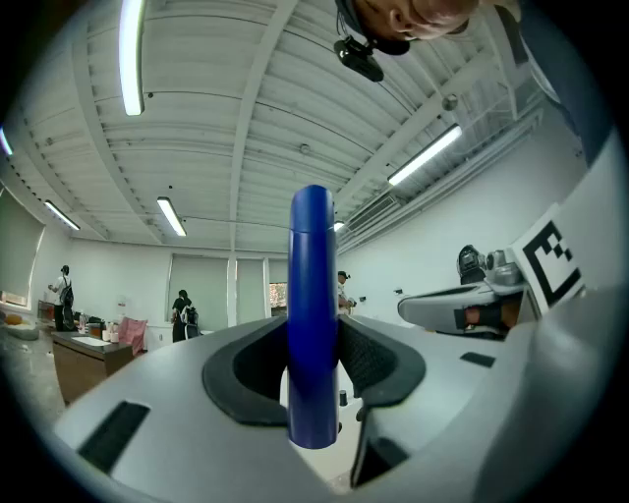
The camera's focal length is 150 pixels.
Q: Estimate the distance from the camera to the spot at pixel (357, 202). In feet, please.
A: The image puts the spot at pixel (357, 202) at a depth of 9.0 feet.
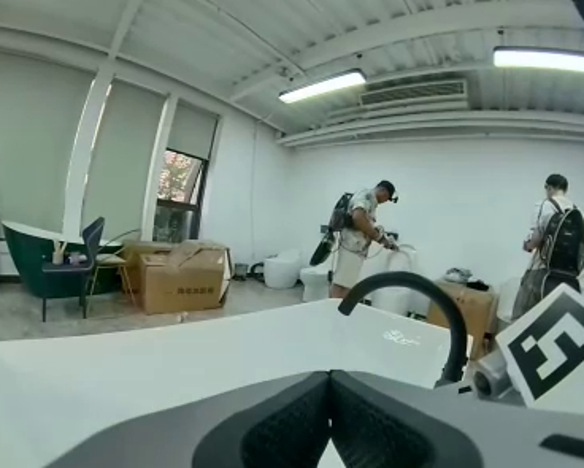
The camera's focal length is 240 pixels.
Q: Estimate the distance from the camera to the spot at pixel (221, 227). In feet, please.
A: The image puts the spot at pixel (221, 227) at a depth of 12.3 feet.
